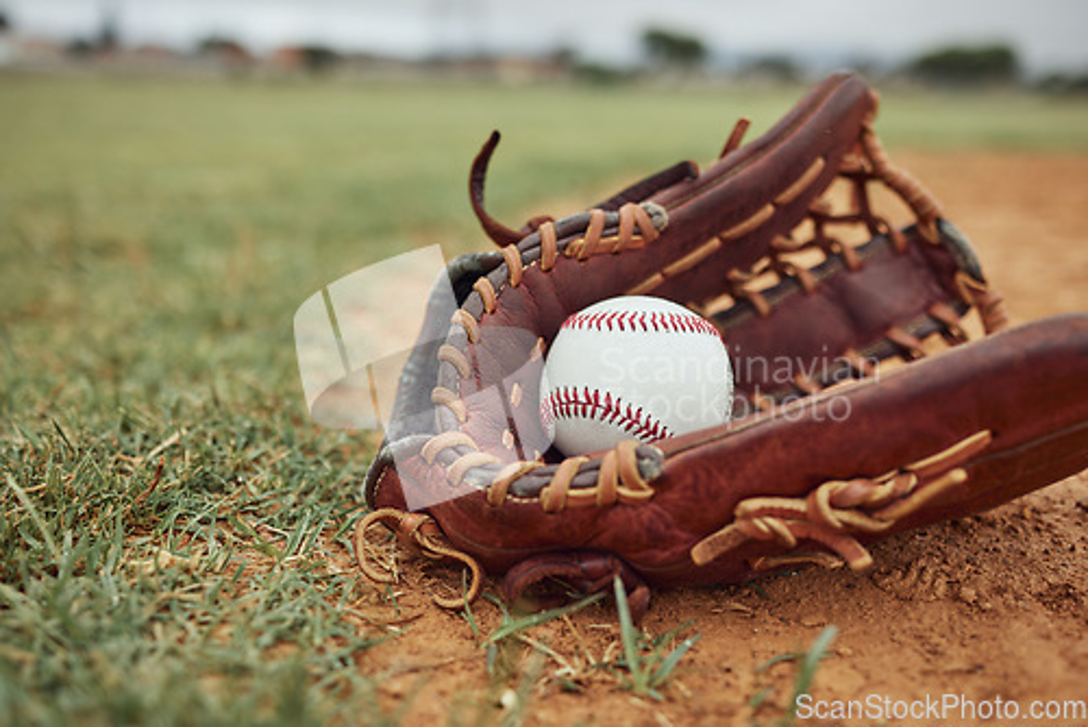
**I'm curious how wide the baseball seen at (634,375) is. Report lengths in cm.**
7.3

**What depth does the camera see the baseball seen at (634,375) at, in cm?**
37.9

